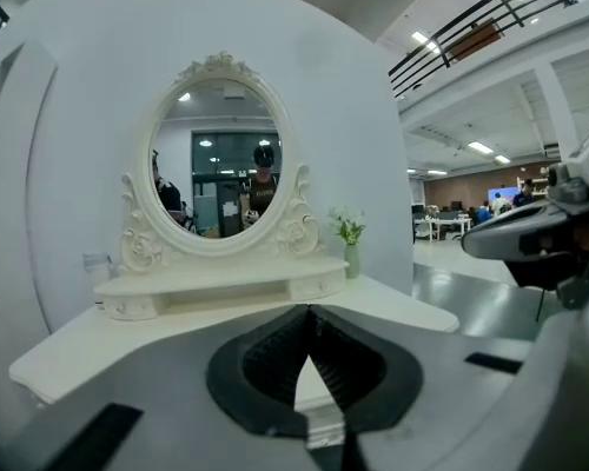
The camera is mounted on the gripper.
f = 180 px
**For this image, determine the depth of the point at x=276, y=73.**
~53.3 cm

**Tell me how far it is between the point at x=223, y=319 and the point at x=199, y=252.**
~21.4 cm

**From where this photo was taken, how far away is the point at x=223, y=319?**
~42.6 cm

**Of the point at x=295, y=168 and the point at x=444, y=171, which has the smaller depth?**
the point at x=295, y=168

**What's the length of the vector from the point at x=147, y=302 to the point at x=210, y=254?**
~22.2 cm

**How far apart, point to point, are the point at x=276, y=73 and the point at x=295, y=168?**
~42.6 cm

